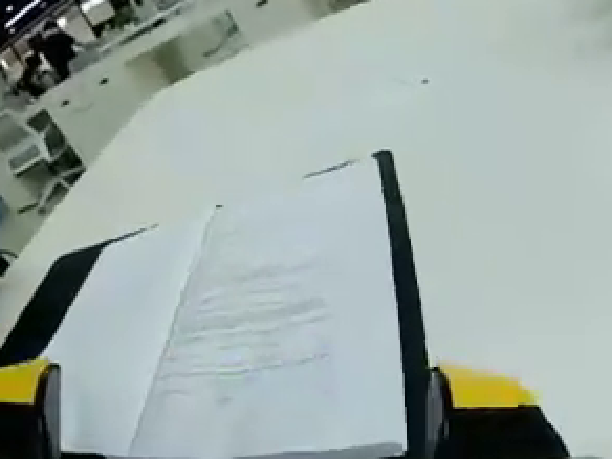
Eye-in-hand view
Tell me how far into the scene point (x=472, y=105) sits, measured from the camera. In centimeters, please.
44.9 cm.
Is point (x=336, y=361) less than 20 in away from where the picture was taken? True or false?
True.
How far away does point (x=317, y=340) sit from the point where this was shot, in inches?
11.5 in.
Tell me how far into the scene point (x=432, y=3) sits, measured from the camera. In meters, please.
0.785 m.
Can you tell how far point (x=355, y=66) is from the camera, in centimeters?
68.0 cm.
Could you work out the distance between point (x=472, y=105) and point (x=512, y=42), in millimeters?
167 mm.
